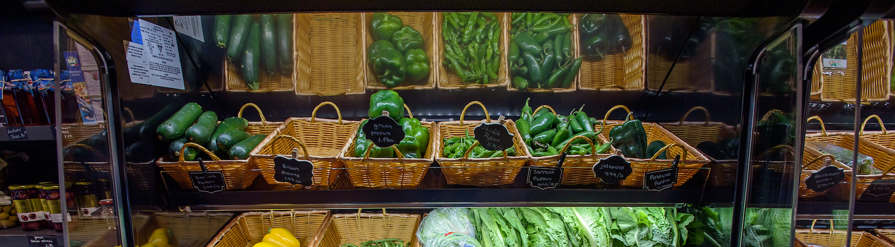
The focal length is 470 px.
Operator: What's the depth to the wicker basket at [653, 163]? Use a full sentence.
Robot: The picture puts the wicker basket at [653, 163] at a depth of 117.9cm.
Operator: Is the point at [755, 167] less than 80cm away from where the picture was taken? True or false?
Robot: false
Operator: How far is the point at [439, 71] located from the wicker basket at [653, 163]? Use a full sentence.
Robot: The point at [439, 71] and the wicker basket at [653, 163] are 71.4cm apart.
